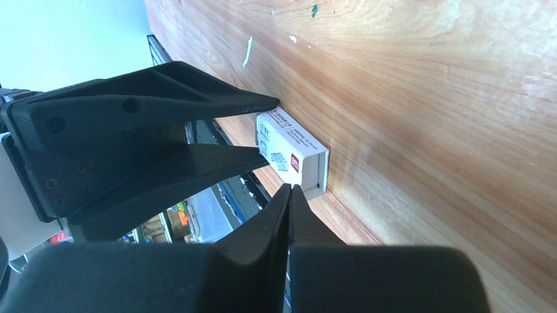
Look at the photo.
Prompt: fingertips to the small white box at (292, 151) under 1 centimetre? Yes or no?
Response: no

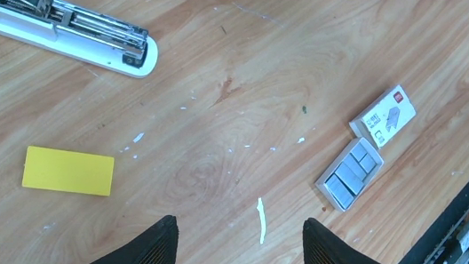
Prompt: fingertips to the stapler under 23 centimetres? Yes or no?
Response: yes

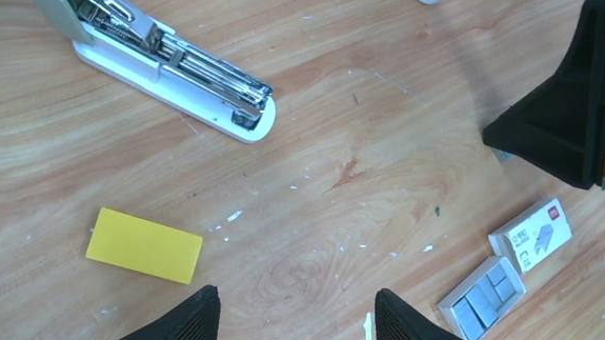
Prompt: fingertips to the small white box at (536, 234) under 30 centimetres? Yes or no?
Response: yes

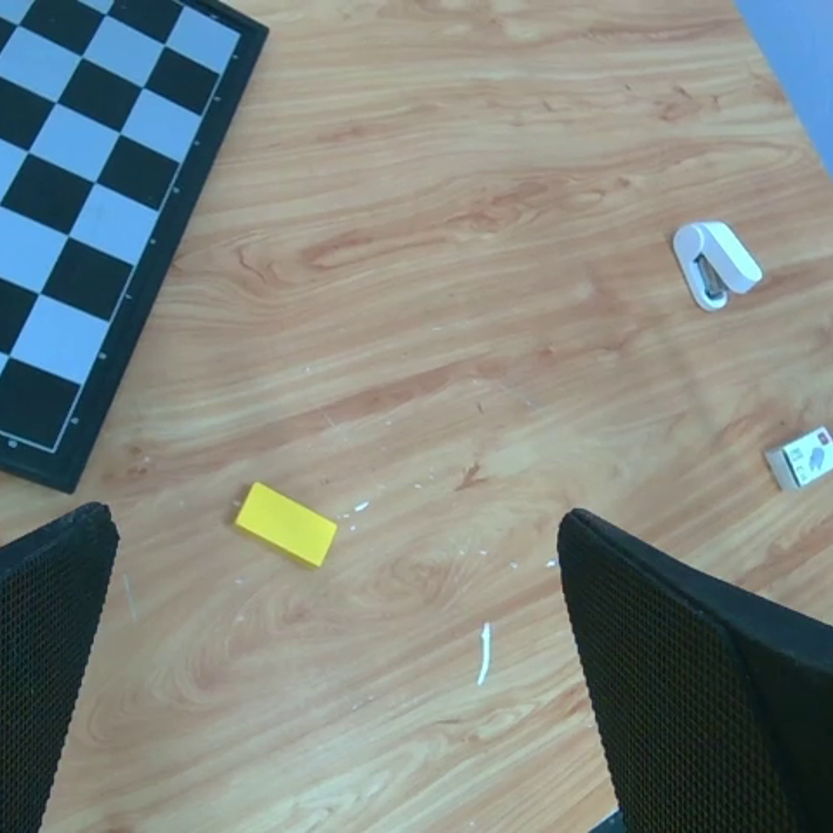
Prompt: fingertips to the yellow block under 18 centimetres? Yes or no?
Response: no

